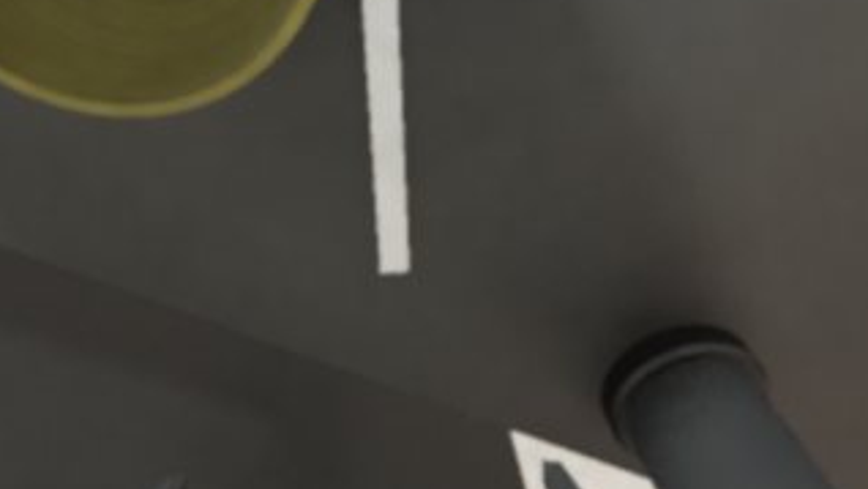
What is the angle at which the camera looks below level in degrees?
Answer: 60
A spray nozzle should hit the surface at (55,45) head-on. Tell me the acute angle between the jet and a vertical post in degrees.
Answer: 67
